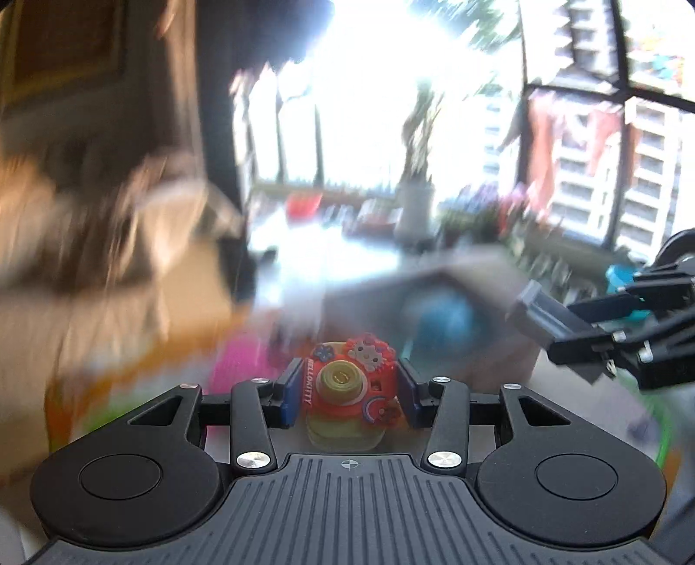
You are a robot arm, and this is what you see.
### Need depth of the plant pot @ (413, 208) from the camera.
6.6 feet.

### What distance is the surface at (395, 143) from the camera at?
8.0 feet.

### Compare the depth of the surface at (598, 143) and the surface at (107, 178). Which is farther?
The surface at (598, 143).

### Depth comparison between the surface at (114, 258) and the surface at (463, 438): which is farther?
The surface at (114, 258).

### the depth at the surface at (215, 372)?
1.1 feet.

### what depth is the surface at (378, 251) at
6.8 feet.

